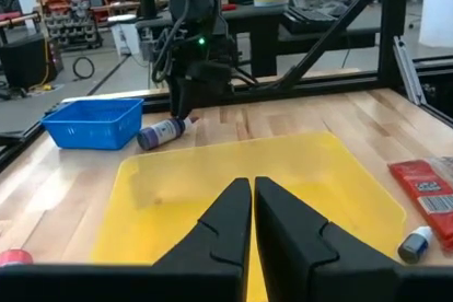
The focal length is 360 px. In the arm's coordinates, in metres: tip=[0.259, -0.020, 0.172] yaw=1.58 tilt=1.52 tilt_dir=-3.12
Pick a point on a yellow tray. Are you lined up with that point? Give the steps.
Yellow tray: pixel (170, 184)
Where the gripper would land, going straight down: below the image
Error right in the image ≈ -0.096 m
Error up in the image ≈ 0.292 m
Image right, in the arm's axes = (cos(yaw), sin(yaw)) = (cos(1.58), sin(1.58)) = (-0.009, 1.000)
Image up, in the arm's axes = (-sin(yaw), cos(yaw)) = (-1.000, -0.009)
Move = error right * image right + error up * image up = -0.096 * (-0.009, 1.000) + 0.292 * (-1.000, -0.009) = (-0.291, -0.099) m
New position = tip + move = (0.259, -0.020) + (-0.291, -0.099) = (-0.032, -0.119) m
Distance to move = sqrt((-0.291)^2 + (-0.099)^2) = 0.307 m
Lined up (within 0.02 m)? 0.307 >= 0.02, so no
